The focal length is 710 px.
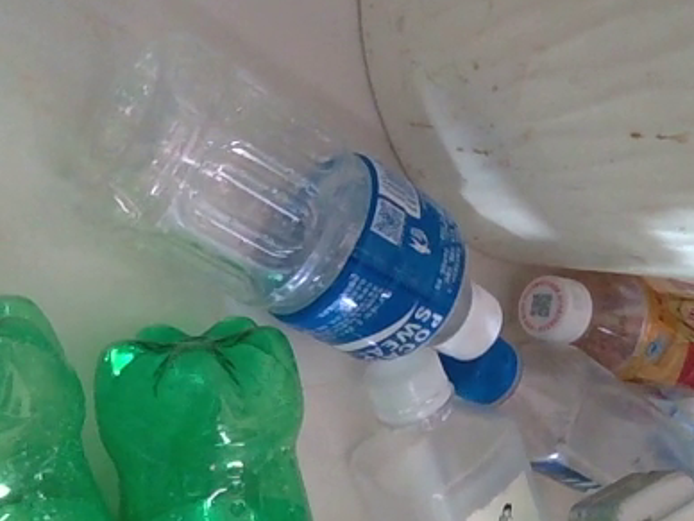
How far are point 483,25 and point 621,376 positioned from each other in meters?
0.181

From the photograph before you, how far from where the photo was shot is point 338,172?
0.757ft

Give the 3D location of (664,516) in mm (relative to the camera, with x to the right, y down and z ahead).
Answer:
(107, 86, 230)

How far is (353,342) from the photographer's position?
9.18 inches

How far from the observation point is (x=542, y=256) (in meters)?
0.309

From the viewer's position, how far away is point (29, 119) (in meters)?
0.218

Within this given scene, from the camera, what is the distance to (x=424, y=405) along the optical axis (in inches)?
10.60

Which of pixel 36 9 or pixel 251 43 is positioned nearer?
pixel 36 9

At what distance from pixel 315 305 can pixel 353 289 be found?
1.3 centimetres

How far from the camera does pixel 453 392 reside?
0.282m

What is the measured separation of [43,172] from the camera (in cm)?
22.0

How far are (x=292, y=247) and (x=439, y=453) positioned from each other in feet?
0.367

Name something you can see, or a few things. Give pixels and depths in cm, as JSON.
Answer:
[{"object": "blue-label bottle", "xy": [306, 233], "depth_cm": 22.1}, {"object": "bin", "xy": [662, 63], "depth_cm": 19.4}]

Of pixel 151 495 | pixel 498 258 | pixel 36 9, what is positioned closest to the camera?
pixel 151 495

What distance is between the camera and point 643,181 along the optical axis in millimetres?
222

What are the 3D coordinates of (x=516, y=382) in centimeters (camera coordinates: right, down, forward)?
(7.0, 5.0, 28.8)

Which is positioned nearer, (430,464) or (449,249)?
(449,249)

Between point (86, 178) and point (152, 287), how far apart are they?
0.042m
